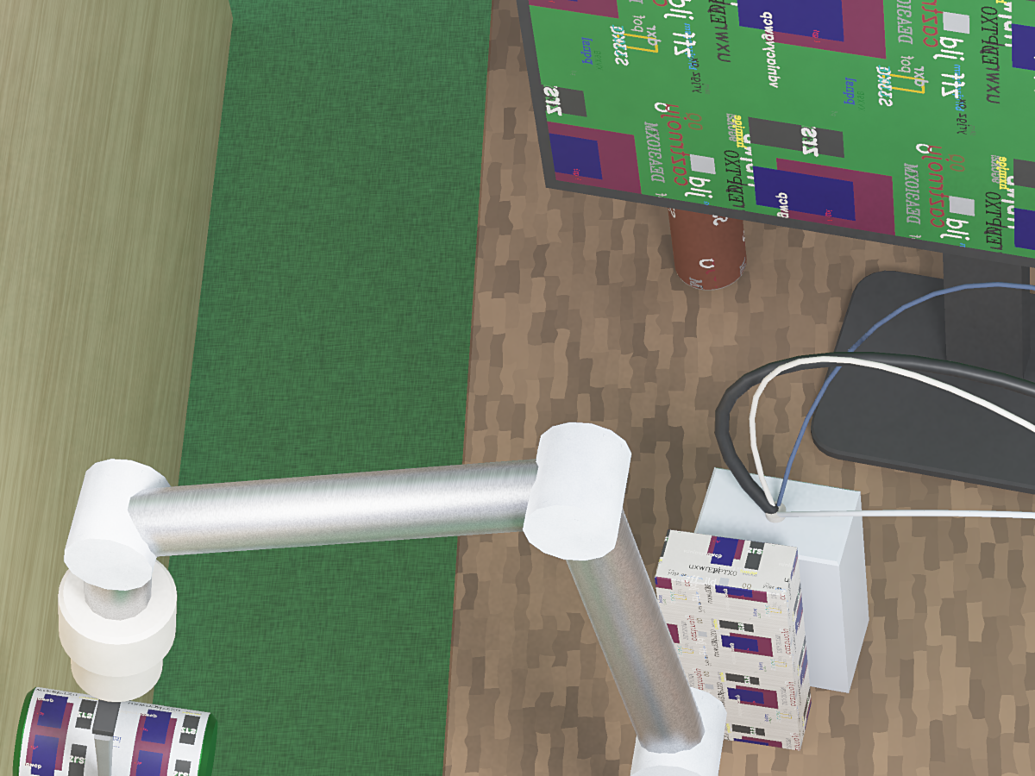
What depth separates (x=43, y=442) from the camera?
3.076 meters

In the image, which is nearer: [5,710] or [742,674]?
[742,674]

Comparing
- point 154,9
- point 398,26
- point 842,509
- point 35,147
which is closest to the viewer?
point 842,509

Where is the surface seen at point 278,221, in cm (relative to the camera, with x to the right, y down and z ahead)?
(-22.9, -16.0, 377.8)

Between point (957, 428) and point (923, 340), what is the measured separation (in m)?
0.083

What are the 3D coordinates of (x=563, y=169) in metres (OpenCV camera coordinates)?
(0.032, -0.152, 2.745)

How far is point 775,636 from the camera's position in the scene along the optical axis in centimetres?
253.5

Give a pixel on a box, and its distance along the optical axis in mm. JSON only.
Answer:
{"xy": [739, 631], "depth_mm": 2540}

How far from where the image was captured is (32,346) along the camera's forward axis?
3049 mm

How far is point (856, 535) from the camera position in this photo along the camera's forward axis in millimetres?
2592

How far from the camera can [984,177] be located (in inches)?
103.03

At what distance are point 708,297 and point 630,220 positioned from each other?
97 millimetres

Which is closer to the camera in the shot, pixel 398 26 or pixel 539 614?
pixel 539 614

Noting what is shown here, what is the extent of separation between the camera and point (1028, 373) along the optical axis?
9.181ft

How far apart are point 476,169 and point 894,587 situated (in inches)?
46.14

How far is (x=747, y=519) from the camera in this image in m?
2.571

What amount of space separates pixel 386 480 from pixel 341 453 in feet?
4.449

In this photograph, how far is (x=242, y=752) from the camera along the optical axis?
3.412 metres
